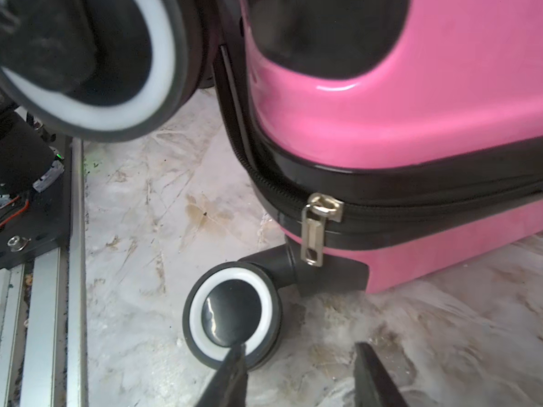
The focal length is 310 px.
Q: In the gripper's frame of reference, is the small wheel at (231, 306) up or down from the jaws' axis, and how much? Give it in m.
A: 0.045 down
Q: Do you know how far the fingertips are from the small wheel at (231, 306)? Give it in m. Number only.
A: 0.086
